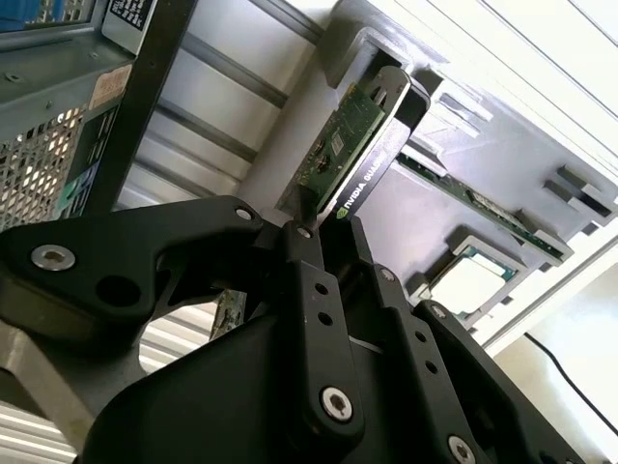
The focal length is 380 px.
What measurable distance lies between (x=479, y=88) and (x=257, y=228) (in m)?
0.172

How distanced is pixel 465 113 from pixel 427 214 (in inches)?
2.88

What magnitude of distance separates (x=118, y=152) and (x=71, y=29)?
0.228ft

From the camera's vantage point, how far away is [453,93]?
19.1 centimetres

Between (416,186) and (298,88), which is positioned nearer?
(298,88)

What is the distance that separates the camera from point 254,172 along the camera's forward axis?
239 mm

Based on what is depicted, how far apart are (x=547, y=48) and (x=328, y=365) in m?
0.225

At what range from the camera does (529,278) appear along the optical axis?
11.45 inches

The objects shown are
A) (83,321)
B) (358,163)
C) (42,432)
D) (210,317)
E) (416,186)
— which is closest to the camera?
(83,321)

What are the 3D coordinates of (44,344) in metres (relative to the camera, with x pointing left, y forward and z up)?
(0.043, 0.061, -0.018)

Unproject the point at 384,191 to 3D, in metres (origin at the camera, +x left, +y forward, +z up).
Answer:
(-0.049, 0.245, 0.025)

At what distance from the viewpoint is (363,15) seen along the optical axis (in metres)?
0.194

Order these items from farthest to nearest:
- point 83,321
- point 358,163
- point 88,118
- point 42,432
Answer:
point 42,432 > point 88,118 > point 358,163 > point 83,321

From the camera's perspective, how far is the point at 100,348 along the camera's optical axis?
0.210 ft

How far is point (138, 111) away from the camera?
0.202 meters

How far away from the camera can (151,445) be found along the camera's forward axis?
0.050m

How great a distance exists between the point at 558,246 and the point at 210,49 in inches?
9.37

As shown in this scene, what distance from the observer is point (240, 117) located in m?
0.223

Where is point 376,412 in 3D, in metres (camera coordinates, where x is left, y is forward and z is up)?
(-0.013, 0.073, -0.035)

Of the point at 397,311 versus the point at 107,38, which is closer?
the point at 397,311

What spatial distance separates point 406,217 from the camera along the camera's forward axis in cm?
25.4

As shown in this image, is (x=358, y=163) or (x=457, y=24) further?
(x=457, y=24)

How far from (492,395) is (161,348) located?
0.300 meters
